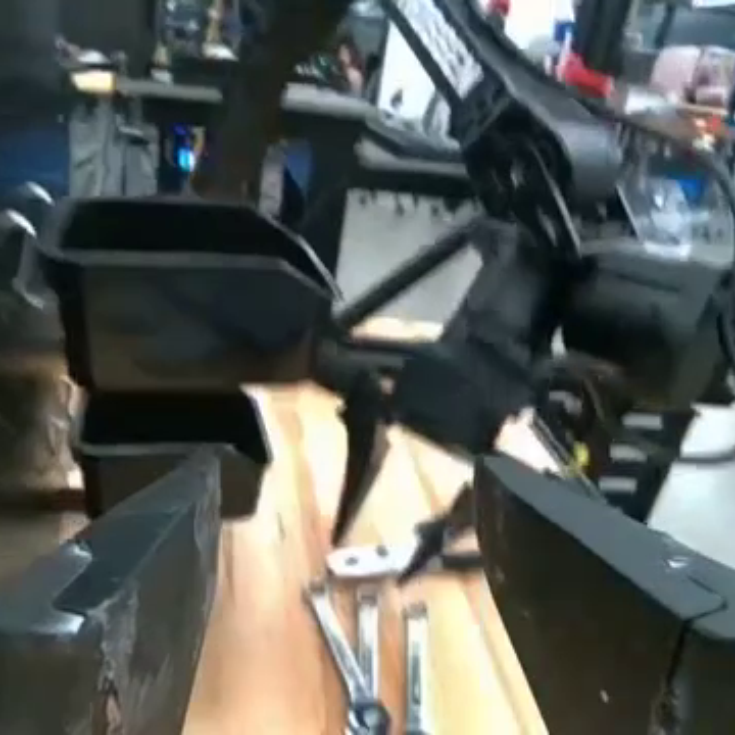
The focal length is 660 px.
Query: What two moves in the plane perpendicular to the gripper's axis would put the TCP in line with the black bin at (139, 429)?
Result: 10.0 cm left; 10.6 cm down
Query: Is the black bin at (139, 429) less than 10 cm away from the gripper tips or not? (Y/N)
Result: N
